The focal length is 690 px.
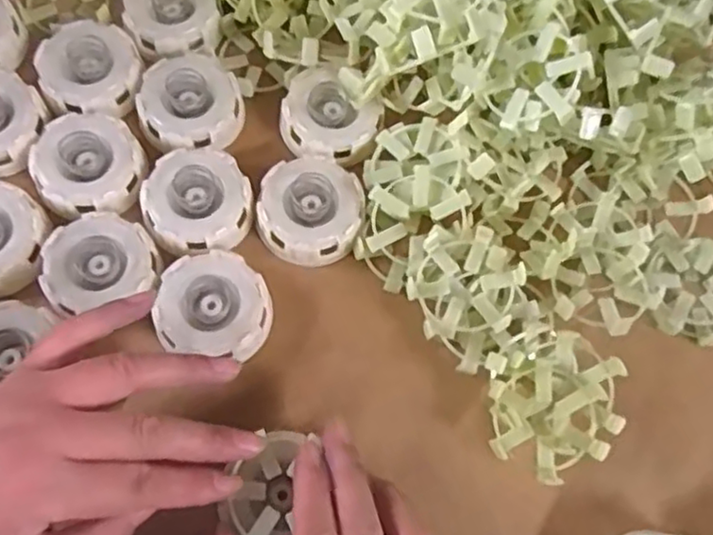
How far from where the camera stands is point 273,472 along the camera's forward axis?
1.047ft

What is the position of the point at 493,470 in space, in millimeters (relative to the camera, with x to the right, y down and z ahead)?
(70, 104, 356)

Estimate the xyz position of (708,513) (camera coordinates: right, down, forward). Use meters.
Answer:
(0.181, 0.127, 0.361)

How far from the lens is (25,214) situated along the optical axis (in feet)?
1.199

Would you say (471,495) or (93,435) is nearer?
(93,435)

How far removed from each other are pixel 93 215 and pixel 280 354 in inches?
5.03

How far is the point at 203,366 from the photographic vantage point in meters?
0.314

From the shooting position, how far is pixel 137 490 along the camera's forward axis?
0.922 feet

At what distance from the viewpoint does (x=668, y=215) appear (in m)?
0.409

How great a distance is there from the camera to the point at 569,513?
0.352 metres

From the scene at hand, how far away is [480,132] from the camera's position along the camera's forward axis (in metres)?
0.400

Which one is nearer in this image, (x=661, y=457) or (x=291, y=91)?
(x=661, y=457)

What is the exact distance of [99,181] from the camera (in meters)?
0.375

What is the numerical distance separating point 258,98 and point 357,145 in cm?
7.5

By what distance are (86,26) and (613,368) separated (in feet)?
1.181

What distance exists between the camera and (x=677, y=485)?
36.4 centimetres

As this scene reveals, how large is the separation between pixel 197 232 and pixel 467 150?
0.509 ft

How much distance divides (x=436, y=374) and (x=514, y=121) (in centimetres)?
14.0

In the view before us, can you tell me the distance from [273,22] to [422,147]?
123mm

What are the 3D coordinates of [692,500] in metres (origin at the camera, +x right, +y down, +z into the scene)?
(0.174, 0.121, 0.362)

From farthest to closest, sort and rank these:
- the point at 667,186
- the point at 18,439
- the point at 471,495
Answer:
the point at 667,186 > the point at 471,495 > the point at 18,439

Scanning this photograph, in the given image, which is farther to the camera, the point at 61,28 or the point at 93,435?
the point at 61,28

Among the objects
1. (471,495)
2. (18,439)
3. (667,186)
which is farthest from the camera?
(667,186)
